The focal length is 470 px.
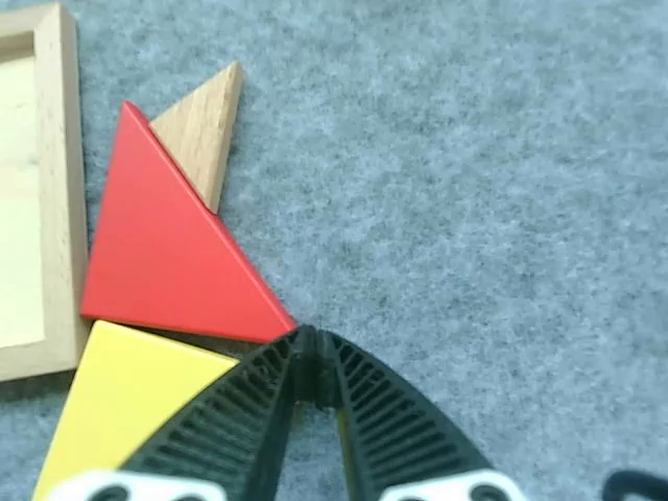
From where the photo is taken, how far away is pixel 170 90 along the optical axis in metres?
0.16

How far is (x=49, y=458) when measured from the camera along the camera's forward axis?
0.399ft

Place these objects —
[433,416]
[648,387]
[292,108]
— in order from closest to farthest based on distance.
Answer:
[433,416] < [648,387] < [292,108]

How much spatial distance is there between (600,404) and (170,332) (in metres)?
0.12

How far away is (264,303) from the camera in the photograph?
13.2 centimetres

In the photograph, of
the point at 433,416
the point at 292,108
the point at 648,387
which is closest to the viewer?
the point at 433,416

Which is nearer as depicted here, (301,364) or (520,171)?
(301,364)

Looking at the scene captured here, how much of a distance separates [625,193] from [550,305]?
0.04m

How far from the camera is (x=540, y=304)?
134mm

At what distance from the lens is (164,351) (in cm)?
13.0

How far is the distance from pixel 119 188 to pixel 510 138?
0.391ft

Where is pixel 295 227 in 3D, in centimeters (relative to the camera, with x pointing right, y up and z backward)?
(-1.5, 0.7, -14.4)

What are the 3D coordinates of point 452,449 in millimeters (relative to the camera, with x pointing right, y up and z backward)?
(19, -36, -86)

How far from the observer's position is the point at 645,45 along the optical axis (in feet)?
0.47

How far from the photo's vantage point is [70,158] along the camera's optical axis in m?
0.15

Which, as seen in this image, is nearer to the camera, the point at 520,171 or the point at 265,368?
the point at 265,368

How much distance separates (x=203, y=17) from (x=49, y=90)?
0.06 m

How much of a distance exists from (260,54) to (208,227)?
0.203 ft

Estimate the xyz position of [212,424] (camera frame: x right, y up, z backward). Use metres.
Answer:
(-0.025, -0.032, -0.088)

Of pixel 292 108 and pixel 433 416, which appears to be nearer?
pixel 433 416

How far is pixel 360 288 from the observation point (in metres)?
0.14

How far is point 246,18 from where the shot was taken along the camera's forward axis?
159 millimetres

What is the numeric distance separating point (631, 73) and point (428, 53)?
0.06 metres
